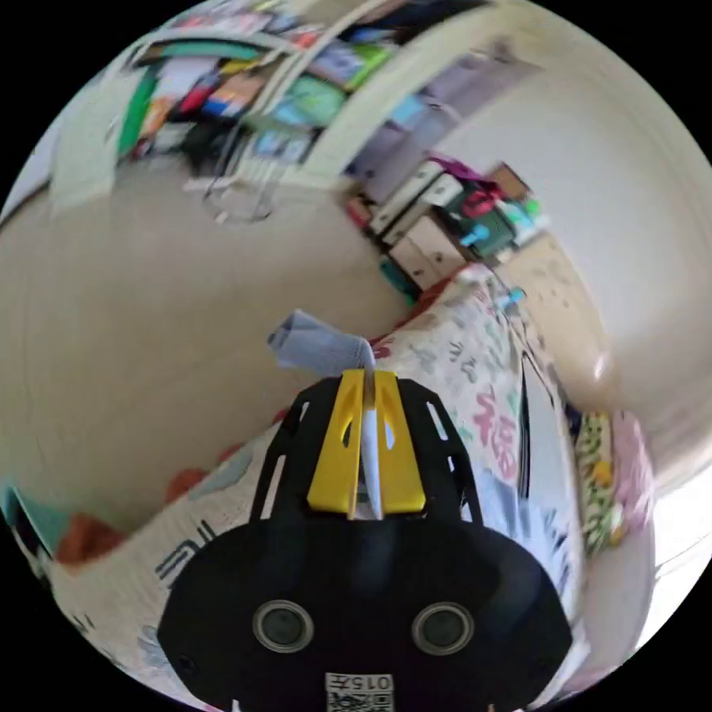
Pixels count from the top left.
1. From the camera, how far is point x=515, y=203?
roughly 1.29 m
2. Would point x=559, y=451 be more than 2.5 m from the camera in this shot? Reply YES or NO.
NO
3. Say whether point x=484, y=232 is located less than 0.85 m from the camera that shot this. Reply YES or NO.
NO
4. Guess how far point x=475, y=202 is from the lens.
roughly 1.41 m
